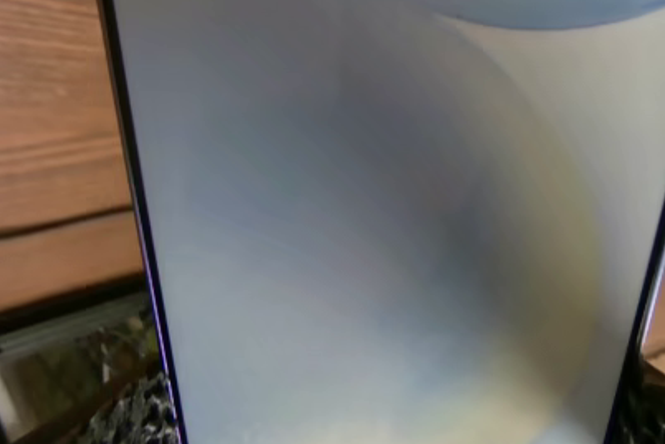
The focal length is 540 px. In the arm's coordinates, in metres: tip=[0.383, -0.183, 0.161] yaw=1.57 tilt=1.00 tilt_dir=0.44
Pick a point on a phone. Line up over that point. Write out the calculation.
Phone: at (412, 60)
Where the gripper would land: (399, 382)
Offset right in the image ≈ 0.024 m
Offset up in the image ≈ 0.041 m
Image right, in the arm's axes = (cos(yaw), sin(yaw)) = (cos(1.57), sin(1.57)) = (0.001, 1.000)
Image up, in the arm's axes = (-sin(yaw), cos(yaw)) = (-1.000, 0.001)
Move = offset right × image right + offset up × image up = 0.024 × (0.001, 1.000) + 0.041 × (-1.000, 0.001) = (-0.041, 0.024) m
Target = tip + move = (0.383, -0.183) + (-0.041, 0.024) = (0.342, -0.159) m
Distance to move = √((-0.041)² + 0.024²) = 0.048 m
Lined up to begin with (within 0.02 m)? 0.048 ≥ 0.02, so no
